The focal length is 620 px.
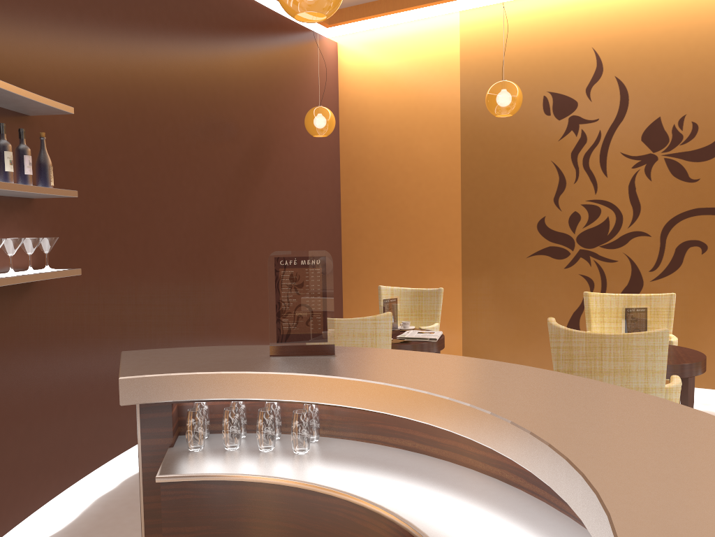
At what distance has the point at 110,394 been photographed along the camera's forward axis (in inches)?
162

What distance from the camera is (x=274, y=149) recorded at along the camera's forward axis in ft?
20.5

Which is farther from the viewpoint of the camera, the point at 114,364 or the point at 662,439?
the point at 114,364

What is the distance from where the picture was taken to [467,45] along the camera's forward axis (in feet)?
21.4

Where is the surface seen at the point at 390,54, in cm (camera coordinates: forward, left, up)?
(697, -37, 240)

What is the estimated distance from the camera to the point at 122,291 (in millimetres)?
4245

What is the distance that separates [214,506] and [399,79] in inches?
228

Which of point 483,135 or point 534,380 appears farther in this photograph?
point 483,135

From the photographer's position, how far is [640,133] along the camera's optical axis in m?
5.75

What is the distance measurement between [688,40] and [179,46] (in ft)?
14.4

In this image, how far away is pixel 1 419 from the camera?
3088 mm

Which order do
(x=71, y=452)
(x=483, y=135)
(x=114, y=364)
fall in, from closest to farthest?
(x=71, y=452) < (x=114, y=364) < (x=483, y=135)

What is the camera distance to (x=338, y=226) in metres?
7.37

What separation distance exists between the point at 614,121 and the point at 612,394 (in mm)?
4730

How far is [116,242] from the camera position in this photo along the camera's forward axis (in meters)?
4.18

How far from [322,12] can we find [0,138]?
1.64 m

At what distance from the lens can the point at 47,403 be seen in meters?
3.48

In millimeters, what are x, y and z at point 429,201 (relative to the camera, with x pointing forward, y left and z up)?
(6843, -799, 745)

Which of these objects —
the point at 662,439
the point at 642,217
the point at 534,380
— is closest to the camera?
the point at 662,439

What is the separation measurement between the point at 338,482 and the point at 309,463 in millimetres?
183

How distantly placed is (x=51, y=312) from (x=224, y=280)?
2078 mm

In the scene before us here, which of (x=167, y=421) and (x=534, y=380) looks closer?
(x=534, y=380)

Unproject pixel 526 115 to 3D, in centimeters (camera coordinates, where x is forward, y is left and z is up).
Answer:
(626, -171, 155)
